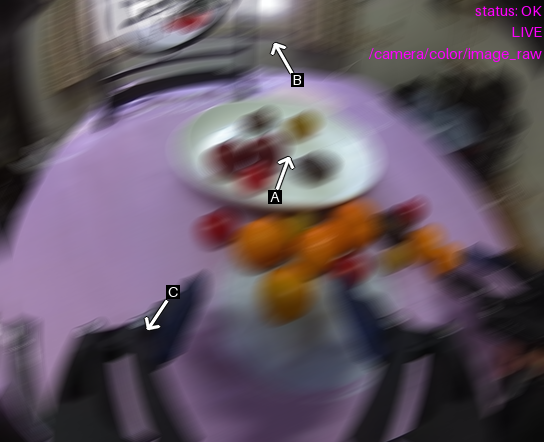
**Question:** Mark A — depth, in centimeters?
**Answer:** 26.0 centimetres

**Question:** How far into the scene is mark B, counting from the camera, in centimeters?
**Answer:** 77.8 centimetres

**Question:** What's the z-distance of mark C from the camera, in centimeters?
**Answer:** 6.5 centimetres

